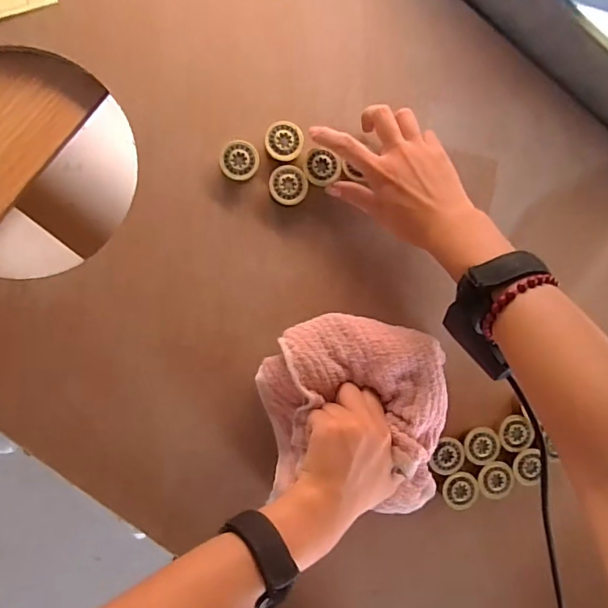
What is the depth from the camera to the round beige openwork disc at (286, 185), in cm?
43.0
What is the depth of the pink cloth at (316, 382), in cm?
41.0
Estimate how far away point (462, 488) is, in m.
0.445
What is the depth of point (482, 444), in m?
0.445
